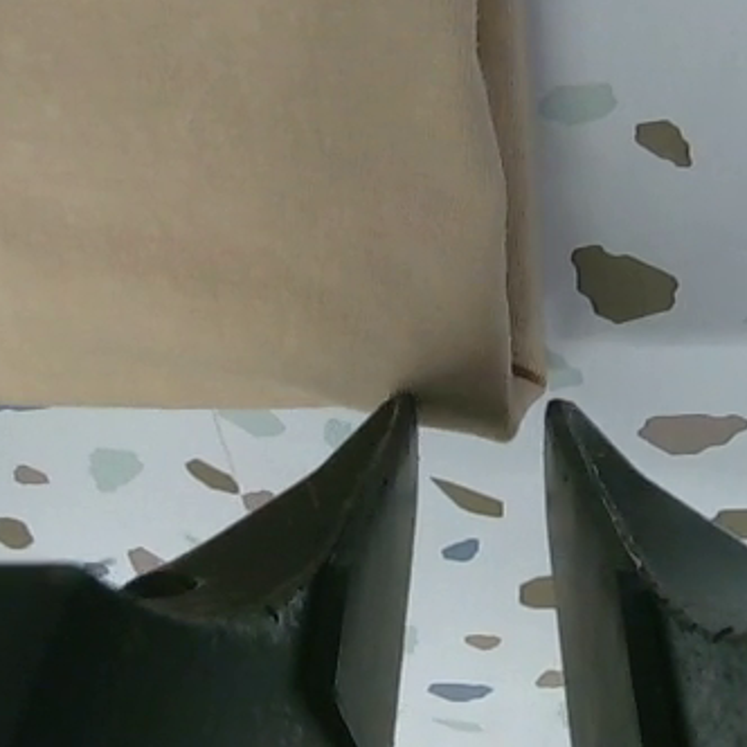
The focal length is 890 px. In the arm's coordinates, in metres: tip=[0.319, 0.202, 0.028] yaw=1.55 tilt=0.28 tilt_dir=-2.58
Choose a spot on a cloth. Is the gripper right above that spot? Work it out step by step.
Cloth: at (136, 55)
Spot straight below the gripper: (486, 386)
Gap right in the image: about -0.053 m
Gap up in the image: about 0.056 m
Image right, in the arm's axes = (cos(yaw), sin(yaw)) = (cos(1.55), sin(1.55)) = (0.021, 1.000)
Image up, in the arm's axes = (-sin(yaw), cos(yaw)) = (-1.000, 0.021)
Move = gap right * image right + gap up * image up = -0.053 * (0.021, 1.000) + 0.056 * (-1.000, 0.021) = (-0.057, -0.052) m
New position = tip + move = (0.319, 0.202) + (-0.057, -0.052) = (0.262, 0.150) m
Distance to move = sqrt((-0.057)^2 + (-0.052)^2) = 0.077 m
Lined up (within 0.02 m)? 0.077 >= 0.02, so no
